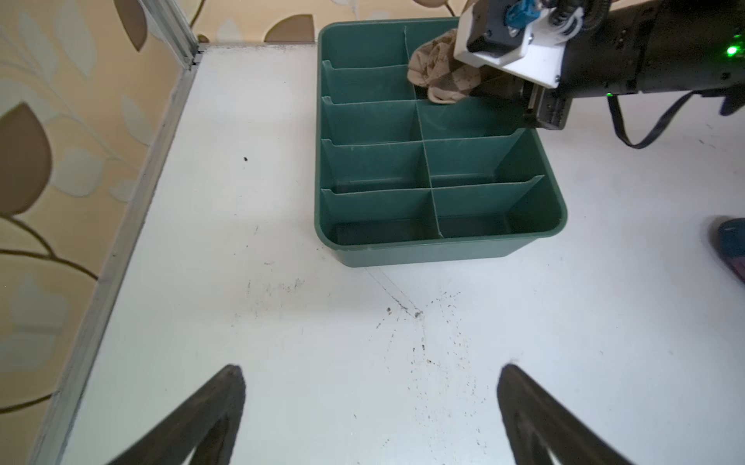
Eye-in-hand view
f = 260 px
Operator: If this photo were mirrored horizontally, on which side of the tan sock at (439,76) would the gripper appear, left or right?
A. right B. left
Robot: A.
Operator: I want to add a text label beside the tan sock at (439,76) on its side facing the gripper. Should it go to the right or left of the tan sock at (439,76)?
A. right B. left
Robot: B.
